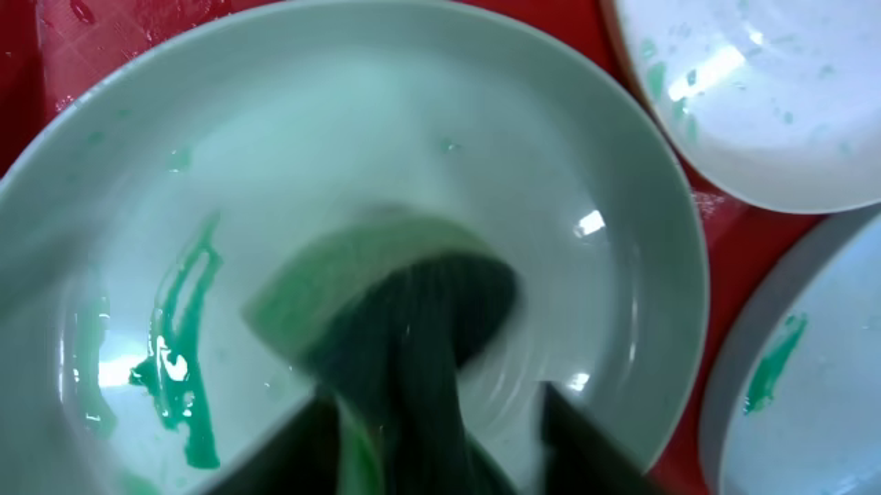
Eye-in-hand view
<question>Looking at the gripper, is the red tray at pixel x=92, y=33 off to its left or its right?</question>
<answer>left</answer>
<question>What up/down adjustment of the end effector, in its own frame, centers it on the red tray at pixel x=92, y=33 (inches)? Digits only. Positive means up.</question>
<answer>2.8</answer>
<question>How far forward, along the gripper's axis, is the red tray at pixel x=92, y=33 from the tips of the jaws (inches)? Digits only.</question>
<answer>1.3</answer>
